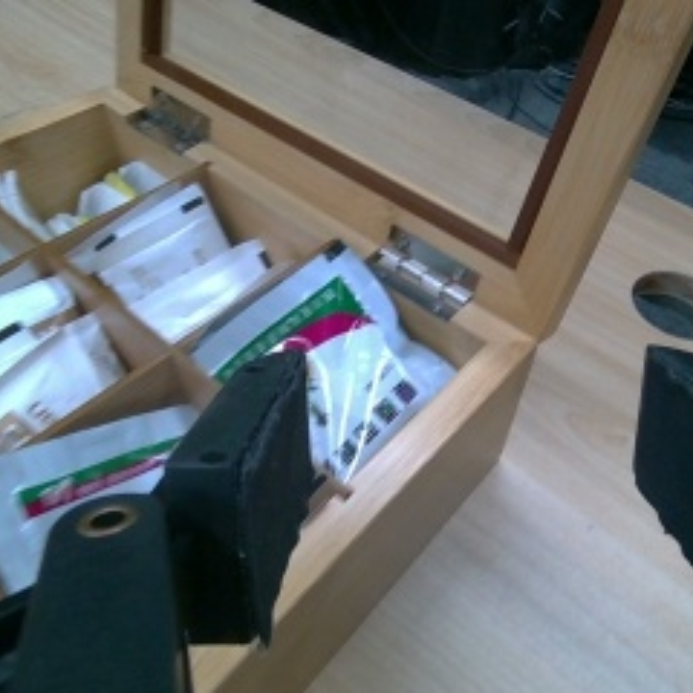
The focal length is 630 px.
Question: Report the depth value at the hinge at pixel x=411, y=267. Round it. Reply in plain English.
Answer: Its depth is about 9 inches.

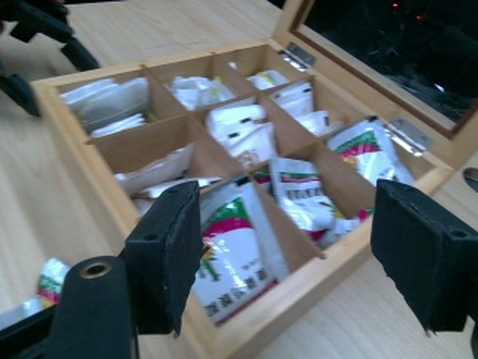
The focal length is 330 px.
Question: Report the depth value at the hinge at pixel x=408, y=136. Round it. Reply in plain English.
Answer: Its depth is about 11 inches.

